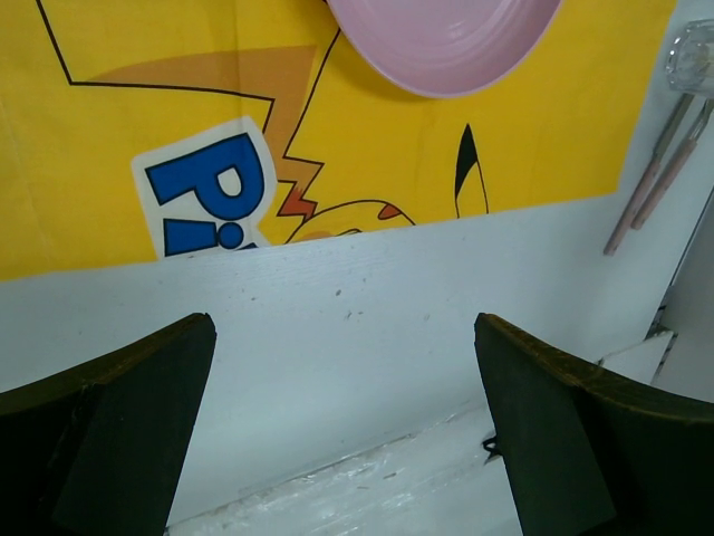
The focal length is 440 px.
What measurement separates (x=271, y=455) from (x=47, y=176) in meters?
0.294

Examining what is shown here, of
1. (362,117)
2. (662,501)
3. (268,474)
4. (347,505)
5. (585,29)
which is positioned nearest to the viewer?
(662,501)

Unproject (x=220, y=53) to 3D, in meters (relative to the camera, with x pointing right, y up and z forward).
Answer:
(-0.077, 0.122, 0.239)

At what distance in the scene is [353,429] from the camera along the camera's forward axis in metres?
0.446

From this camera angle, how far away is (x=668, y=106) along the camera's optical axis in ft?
1.509

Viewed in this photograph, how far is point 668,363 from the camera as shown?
75.8cm

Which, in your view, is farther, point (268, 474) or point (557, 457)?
point (268, 474)

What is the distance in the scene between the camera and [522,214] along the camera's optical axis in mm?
424

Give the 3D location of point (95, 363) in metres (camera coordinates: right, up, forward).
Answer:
(-0.060, -0.020, 0.097)

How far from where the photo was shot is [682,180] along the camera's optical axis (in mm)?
540

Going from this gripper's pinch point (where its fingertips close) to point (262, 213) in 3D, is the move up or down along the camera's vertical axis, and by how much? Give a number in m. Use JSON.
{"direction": "up", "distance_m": 0.057}

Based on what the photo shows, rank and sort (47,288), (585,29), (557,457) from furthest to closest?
(585,29)
(47,288)
(557,457)

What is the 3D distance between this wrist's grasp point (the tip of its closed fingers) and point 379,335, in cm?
25.8

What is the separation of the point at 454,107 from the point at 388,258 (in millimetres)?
128

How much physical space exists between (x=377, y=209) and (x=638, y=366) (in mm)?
638

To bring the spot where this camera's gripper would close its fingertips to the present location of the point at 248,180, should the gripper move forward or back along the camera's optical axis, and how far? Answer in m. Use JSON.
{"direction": "forward", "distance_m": 0.129}

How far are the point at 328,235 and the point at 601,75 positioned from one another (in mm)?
289

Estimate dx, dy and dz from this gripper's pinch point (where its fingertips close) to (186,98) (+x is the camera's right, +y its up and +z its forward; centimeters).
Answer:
(-9.1, 11.4, 9.2)

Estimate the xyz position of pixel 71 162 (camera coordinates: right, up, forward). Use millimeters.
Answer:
(-153, 59, 229)

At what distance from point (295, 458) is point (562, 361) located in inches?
14.90

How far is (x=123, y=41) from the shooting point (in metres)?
0.216

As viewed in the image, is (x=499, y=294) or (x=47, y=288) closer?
(x=47, y=288)

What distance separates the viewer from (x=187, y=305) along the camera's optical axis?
29.8 cm

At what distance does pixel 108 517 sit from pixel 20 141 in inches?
8.18

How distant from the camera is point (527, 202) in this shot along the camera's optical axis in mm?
414

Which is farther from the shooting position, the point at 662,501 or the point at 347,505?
the point at 347,505

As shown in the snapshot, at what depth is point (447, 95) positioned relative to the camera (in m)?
0.287
